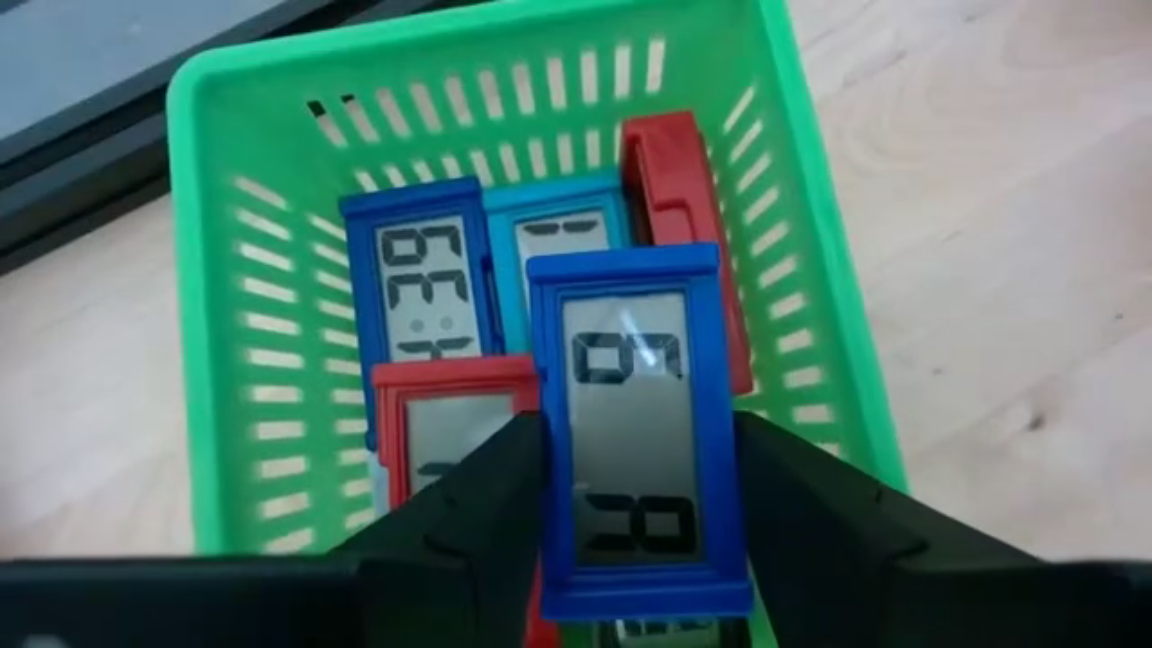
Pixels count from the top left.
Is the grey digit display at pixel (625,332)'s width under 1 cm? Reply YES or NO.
NO.
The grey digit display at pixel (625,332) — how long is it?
4.5 cm.
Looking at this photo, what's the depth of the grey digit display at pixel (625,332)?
10.1 cm.
